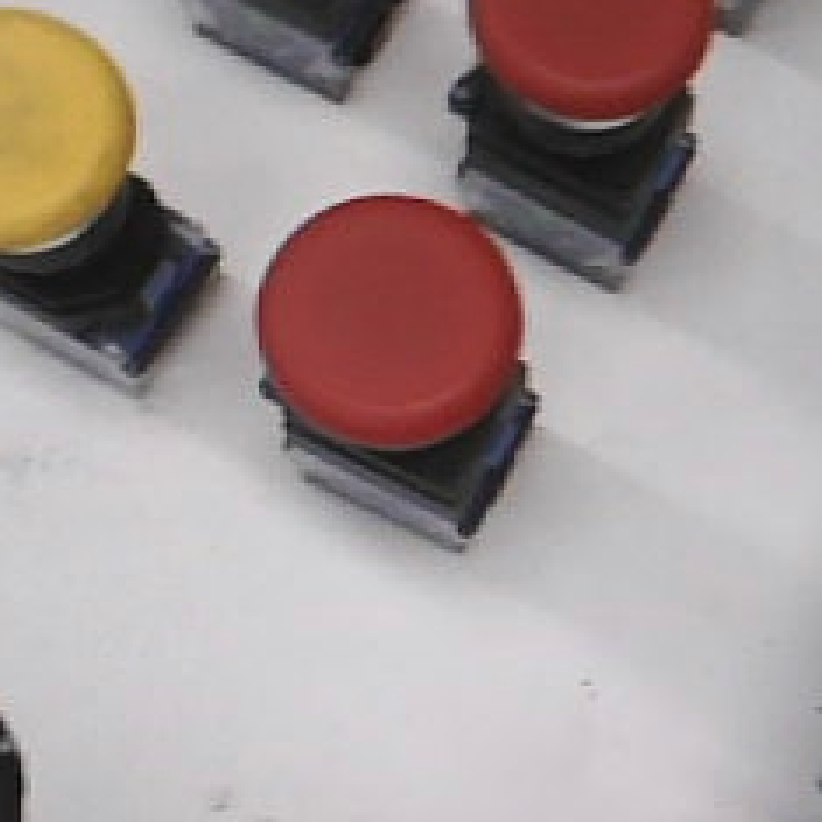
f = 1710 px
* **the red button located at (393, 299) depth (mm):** 245
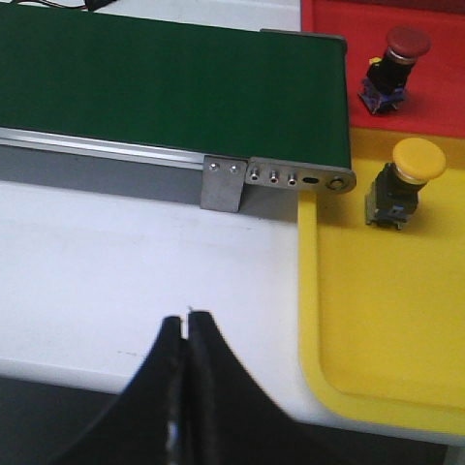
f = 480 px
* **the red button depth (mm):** 417
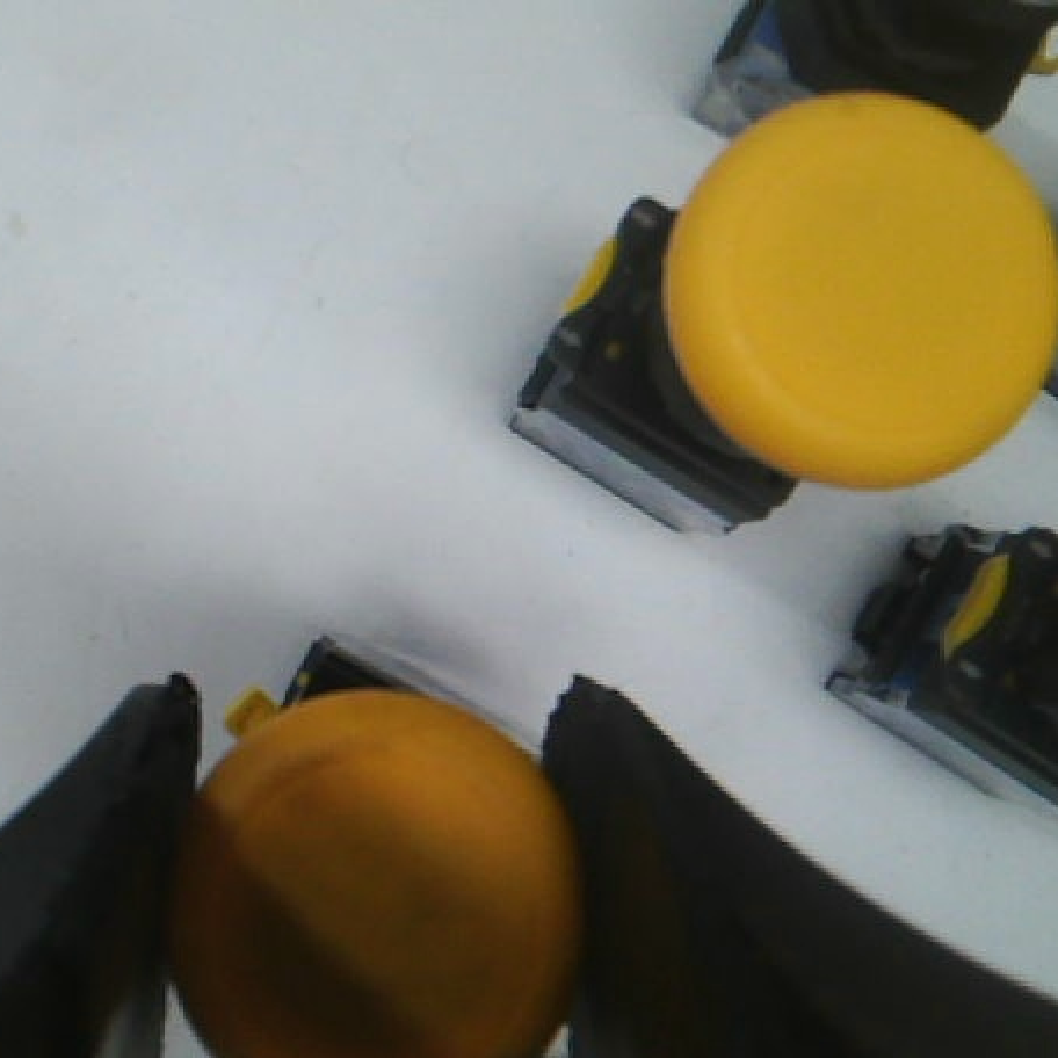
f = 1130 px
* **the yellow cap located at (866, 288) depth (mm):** 109
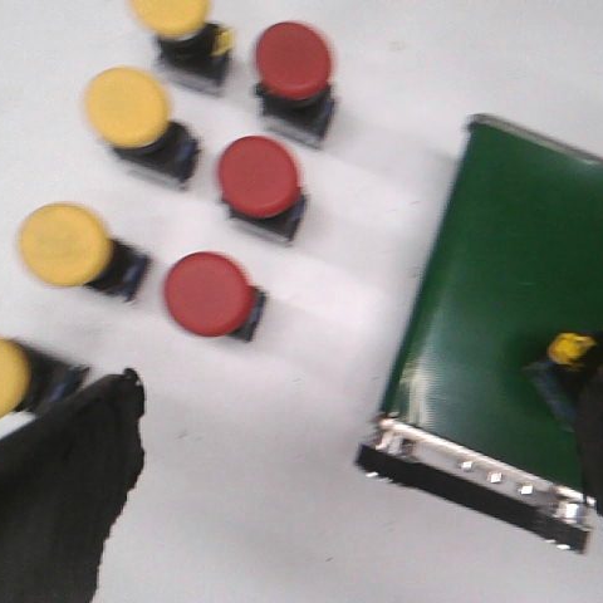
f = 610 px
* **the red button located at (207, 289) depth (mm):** 266
